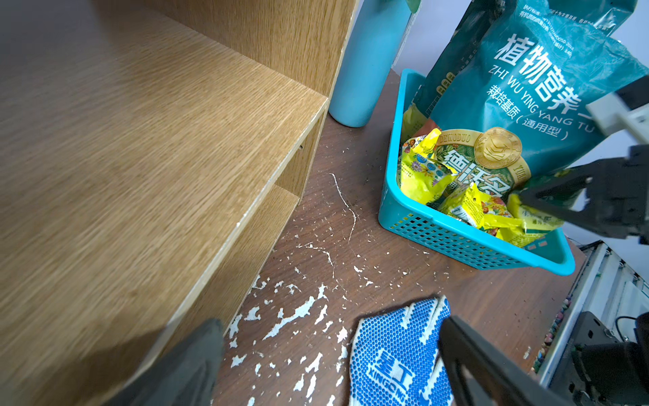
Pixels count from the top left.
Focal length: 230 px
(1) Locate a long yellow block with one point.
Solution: Not found
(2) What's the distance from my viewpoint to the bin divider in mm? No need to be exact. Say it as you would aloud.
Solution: Not in the image
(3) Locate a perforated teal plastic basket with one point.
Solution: (x=457, y=242)
